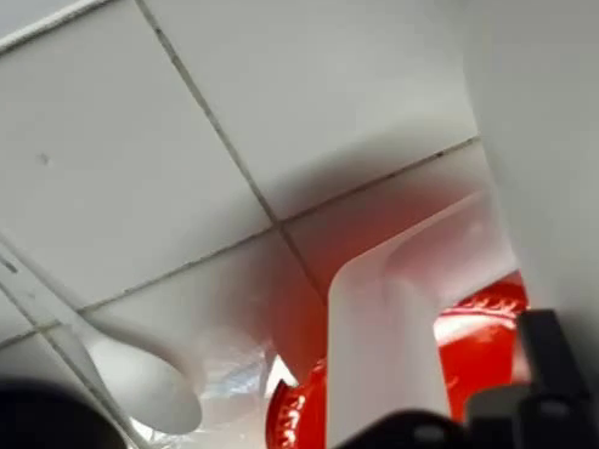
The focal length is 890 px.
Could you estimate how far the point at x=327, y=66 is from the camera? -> 33.2 cm
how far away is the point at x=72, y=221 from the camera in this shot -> 36.2 cm
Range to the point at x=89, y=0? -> 31.8 cm
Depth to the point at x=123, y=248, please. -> 36.8 cm
